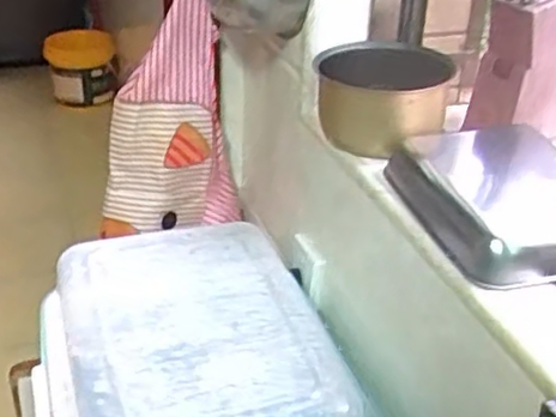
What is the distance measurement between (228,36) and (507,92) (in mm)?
403

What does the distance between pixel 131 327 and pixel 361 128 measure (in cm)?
37.7

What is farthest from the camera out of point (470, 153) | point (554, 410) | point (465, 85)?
point (465, 85)

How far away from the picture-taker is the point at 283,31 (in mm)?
1040

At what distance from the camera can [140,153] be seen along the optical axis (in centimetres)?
124.0

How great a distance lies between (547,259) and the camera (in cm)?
74.6

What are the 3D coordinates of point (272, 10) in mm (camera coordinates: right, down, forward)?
(-7, -259, 1036)

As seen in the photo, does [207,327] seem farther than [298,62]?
No

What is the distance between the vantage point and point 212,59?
47.86 inches

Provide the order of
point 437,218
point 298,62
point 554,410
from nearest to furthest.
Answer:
point 554,410, point 437,218, point 298,62

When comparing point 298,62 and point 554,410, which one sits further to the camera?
point 298,62

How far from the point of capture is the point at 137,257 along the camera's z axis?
95.9 centimetres

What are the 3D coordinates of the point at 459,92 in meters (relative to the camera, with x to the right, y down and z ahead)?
(0.262, -0.167, 1.139)

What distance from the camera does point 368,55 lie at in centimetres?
104.2

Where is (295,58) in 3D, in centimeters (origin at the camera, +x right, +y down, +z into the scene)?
(2.3, -20.2, 106.3)

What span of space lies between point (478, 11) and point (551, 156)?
0.852 feet

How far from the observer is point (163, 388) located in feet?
2.500

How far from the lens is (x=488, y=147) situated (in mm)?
938

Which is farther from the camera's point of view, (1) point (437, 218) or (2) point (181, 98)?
(2) point (181, 98)

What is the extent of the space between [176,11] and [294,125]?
239 mm

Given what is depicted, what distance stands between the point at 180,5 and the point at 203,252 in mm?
405

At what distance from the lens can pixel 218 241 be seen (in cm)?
97.9

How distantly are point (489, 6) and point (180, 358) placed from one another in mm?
589
